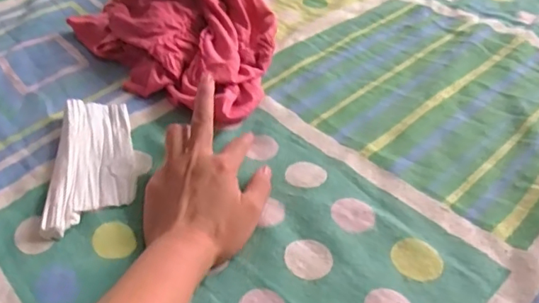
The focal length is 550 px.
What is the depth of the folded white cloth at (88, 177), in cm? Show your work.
Edge pixels: (92, 102), (62, 237)
True span ≈ 12.5 cm
Span in the image = √((92 - 62)² + (237 - 102)²) = 138 px
Depth = focal length × true span / span in the image = 550 × 12.5 / 138 = 49.8 cm
